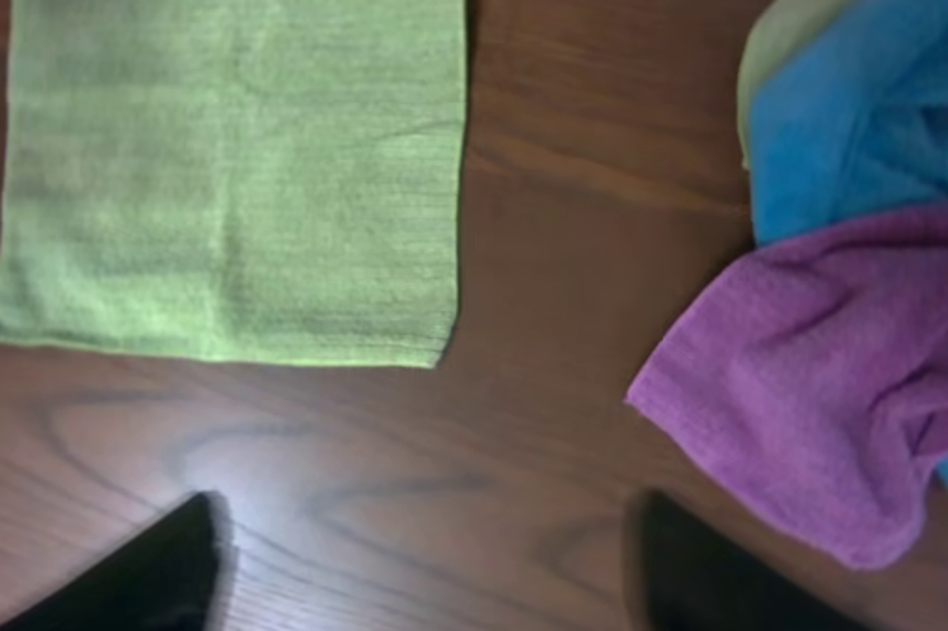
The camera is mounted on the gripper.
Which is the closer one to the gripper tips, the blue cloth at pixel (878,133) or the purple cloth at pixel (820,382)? the purple cloth
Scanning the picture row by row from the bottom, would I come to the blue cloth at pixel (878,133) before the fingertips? no
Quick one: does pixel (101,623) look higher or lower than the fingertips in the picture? lower
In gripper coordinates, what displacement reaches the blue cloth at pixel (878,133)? right by 9.0 inches, up by 1.2 inches, forward by 9.5 inches
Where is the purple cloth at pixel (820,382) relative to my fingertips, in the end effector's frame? right by 7.7 inches, down by 3.2 inches, forward by 7.2 inches
